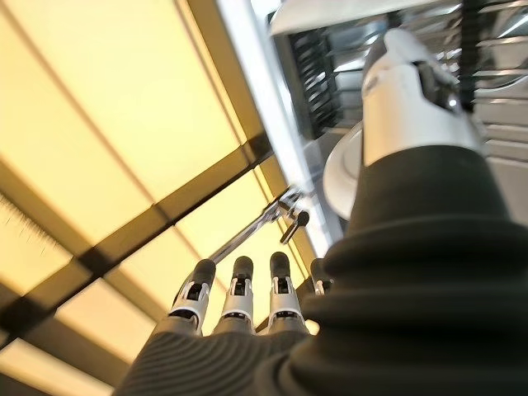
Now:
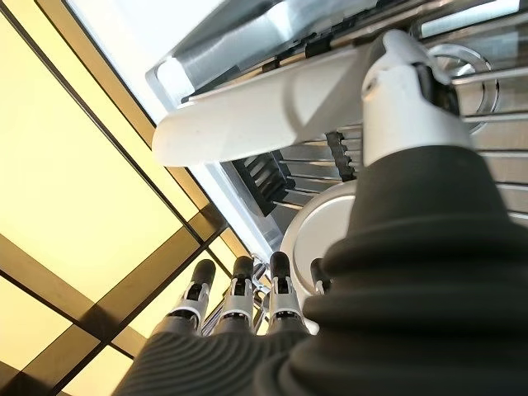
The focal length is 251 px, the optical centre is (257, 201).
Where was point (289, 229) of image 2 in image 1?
[340, 142]
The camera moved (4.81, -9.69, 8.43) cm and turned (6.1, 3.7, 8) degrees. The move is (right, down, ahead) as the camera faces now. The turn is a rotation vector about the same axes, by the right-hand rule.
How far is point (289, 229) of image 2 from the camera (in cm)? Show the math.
Same point in image 1: (340, 142)
Lens distortion: small
With the camera's turn undone = (340, 142) rotated by (-6.1, -3.7, -8) degrees = (314, 161)
Disparity in y = 161 - 229 = -68 px
Pixels from centre = 161 - 201 = -40 px
Depth = (focal length * move down - pixels from centre * move ahead) / disparity = (251 * (-9.69) - (-40) * 8.43) / (-68) = (-2432.19 - (-337.2)) / (-68) = -2094.99 / (-68) = 30.8 cm
